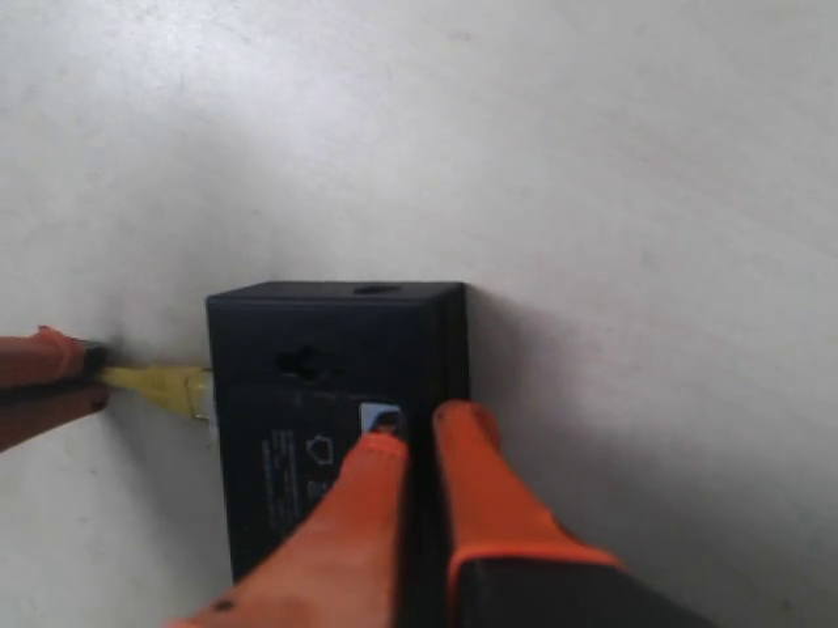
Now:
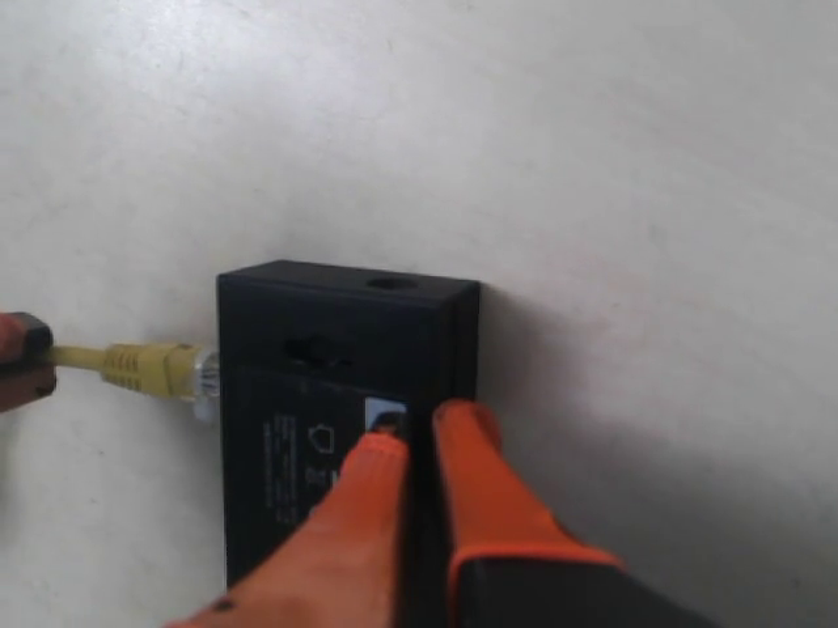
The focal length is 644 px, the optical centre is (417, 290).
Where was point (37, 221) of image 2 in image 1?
[32, 241]
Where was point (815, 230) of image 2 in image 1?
[791, 248]
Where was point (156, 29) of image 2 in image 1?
[158, 54]
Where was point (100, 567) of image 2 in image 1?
[91, 587]
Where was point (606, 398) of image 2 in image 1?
[598, 409]
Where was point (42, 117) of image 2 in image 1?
[40, 138]
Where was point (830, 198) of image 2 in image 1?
[805, 218]
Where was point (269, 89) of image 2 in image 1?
[270, 113]
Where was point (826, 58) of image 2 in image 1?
[800, 88]
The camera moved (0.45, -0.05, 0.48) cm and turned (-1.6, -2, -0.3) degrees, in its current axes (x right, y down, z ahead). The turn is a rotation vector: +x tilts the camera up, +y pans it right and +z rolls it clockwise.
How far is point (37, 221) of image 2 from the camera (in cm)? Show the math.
Match in image 1: (32, 241)
Lens distortion: small
Corrected for the turn = (32, 241) rotated by (1.6, 2, 0.3) degrees = (61, 222)
Disparity in x = 61 − 37 = 24 px
Pixels from centre = 61 − 417 = -356 px
Depth = (focal length × move right − pixels from centre × move ahead) ÷ disparity = (644 × 0.45 − (-356) × 0.48) ÷ 24 = (289.8 − (-170.88)) ÷ 24 = 460.68 ÷ 24 = 19.2 cm
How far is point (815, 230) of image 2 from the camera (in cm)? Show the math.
Match in image 1: (791, 248)
Lens distortion: small
Corrected for the turn = (791, 248) rotated by (1.6, 2, 0.3) degrees = (823, 231)
Disparity in x = 823 − 815 = 8 px, too small to triangulate
Depth by eye ≈ 10.8 cm
